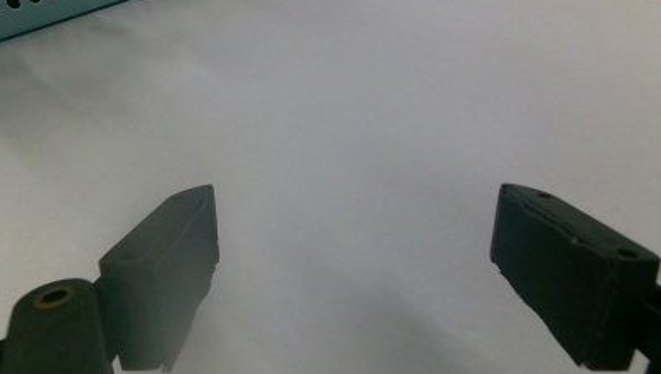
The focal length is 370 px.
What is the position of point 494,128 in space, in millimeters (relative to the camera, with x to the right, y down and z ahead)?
(91, -32, 204)

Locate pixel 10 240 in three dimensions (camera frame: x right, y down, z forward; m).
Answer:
(-0.151, 0.025, 0.168)

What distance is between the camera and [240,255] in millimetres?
159

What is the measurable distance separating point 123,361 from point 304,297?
3.36 inches

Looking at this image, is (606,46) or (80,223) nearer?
(80,223)

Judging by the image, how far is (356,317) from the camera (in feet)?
0.461

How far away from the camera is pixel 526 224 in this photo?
3.36 inches

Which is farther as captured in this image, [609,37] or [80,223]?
[609,37]

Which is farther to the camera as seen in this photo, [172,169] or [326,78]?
[326,78]

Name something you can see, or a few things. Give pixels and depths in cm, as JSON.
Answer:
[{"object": "perforated teal basket", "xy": [48, 5], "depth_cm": 29.2}]

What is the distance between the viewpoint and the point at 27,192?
18.6 centimetres

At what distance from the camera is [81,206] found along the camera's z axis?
180mm

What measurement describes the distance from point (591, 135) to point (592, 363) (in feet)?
0.551

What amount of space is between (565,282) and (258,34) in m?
0.267

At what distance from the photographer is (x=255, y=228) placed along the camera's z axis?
0.168 m

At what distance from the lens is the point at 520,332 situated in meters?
0.135

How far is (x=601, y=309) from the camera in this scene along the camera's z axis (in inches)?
2.67

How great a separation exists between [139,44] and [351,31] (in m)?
0.165
